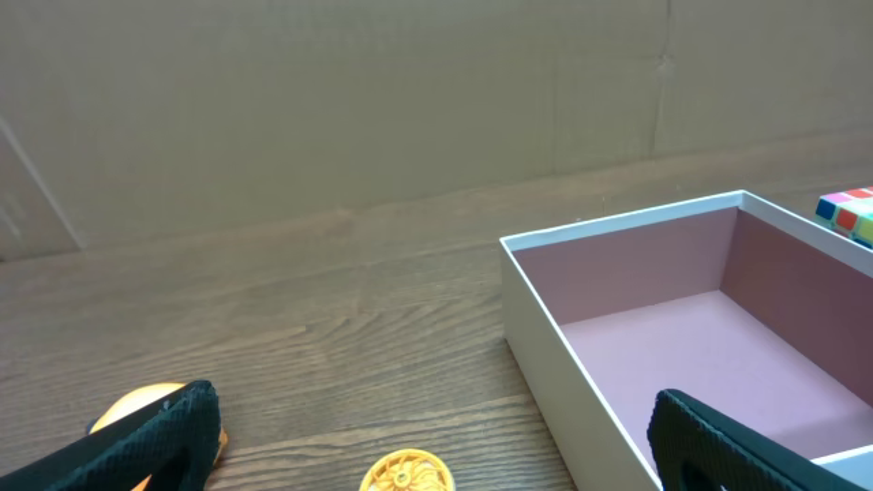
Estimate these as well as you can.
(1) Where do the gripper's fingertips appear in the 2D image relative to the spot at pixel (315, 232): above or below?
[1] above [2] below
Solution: 2
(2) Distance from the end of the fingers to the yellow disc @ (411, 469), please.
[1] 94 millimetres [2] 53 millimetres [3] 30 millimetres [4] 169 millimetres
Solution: 4
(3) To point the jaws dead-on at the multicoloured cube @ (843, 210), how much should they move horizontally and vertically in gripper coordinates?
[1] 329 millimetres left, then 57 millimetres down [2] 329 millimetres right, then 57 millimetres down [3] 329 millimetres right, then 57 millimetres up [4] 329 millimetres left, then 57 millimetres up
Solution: 2
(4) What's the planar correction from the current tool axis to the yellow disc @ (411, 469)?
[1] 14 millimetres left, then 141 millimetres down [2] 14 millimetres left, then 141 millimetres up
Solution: 1
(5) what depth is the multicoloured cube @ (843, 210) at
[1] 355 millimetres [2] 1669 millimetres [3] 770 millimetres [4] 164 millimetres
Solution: 1
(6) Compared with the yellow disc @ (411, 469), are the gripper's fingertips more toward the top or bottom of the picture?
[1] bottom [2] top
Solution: 2
